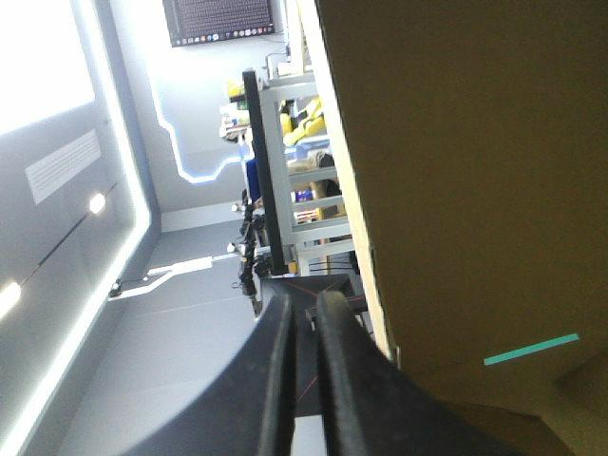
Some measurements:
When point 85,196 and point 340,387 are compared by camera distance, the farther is point 85,196.
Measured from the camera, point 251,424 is 0.07 meters away.
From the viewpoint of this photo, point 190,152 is 5.36 meters away.
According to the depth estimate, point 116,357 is 3.49 meters from the camera.
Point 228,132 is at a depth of 3.05 meters.
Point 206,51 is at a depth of 5.31 meters.
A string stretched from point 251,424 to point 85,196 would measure 4.32 meters.
